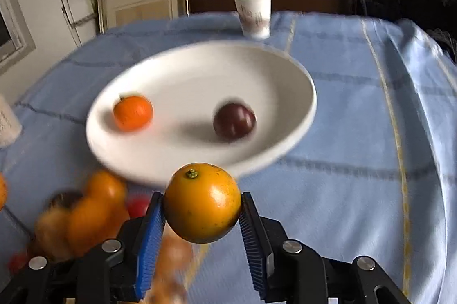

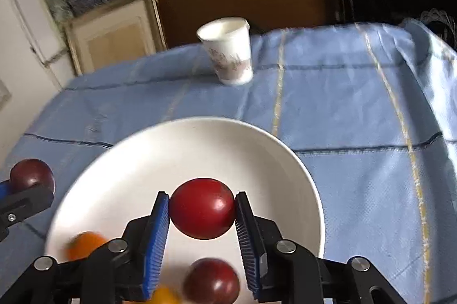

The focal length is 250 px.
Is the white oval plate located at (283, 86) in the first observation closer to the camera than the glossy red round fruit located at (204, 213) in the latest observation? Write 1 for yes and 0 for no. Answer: 0
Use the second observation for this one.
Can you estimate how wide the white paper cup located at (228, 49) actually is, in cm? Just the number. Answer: 6.2
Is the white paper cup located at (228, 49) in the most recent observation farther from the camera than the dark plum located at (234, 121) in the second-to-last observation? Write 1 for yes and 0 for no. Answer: 1
